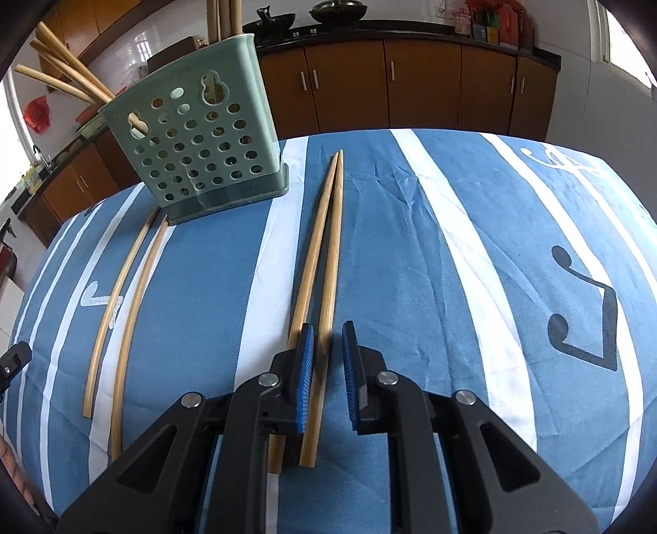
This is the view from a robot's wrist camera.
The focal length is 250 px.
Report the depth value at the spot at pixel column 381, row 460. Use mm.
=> 89
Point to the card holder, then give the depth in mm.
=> Not in this picture
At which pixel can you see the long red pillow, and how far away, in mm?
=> Not in frame
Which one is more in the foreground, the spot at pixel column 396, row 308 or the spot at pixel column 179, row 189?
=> spot at pixel column 396, row 308
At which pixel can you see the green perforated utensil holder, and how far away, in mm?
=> column 205, row 144, 165 mm
